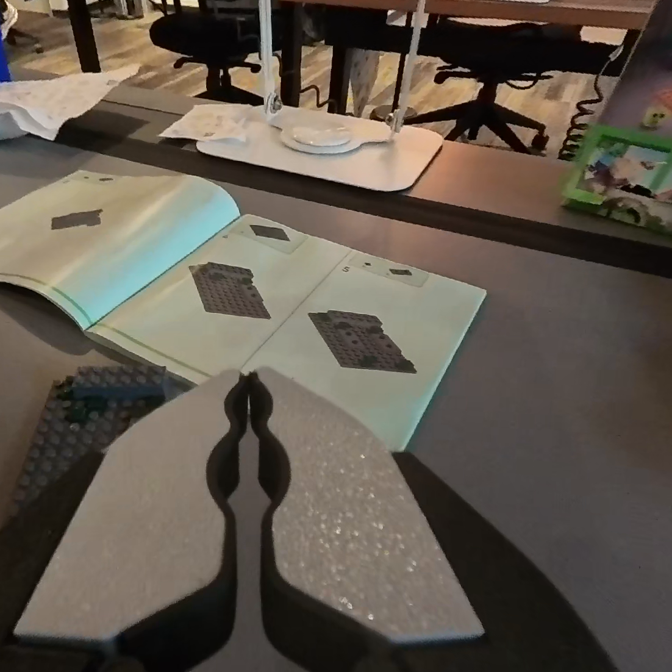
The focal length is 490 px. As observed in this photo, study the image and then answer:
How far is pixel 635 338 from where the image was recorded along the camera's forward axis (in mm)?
337

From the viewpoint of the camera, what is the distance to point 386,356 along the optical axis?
11.67 inches

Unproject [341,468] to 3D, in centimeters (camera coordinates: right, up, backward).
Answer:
(0.1, -2.5, -9.1)

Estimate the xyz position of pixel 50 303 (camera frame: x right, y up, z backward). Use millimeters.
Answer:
(-190, 21, -306)

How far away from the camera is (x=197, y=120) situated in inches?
22.38

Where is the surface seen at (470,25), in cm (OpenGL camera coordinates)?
(38.8, 93.5, -177.8)

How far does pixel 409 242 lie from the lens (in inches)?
16.07

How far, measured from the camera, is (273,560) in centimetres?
7.0

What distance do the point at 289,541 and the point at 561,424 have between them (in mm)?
234

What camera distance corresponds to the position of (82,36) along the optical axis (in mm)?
2242

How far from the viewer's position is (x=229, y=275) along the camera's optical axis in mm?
343

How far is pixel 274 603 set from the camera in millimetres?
68

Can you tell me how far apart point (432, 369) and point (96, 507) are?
23.7 cm

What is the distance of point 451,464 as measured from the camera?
0.243m
